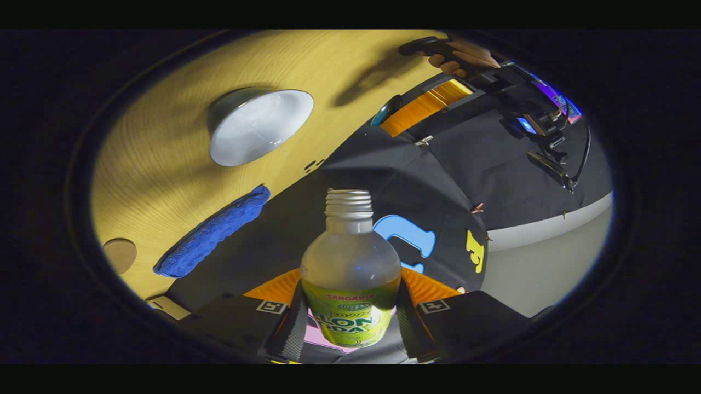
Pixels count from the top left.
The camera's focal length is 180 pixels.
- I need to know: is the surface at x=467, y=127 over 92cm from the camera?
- No.
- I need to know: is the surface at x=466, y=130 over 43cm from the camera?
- Yes.
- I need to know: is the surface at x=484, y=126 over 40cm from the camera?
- Yes.
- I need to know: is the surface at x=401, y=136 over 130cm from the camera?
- No.
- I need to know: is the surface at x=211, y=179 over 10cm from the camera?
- Yes.
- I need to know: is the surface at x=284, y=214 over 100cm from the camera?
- No.
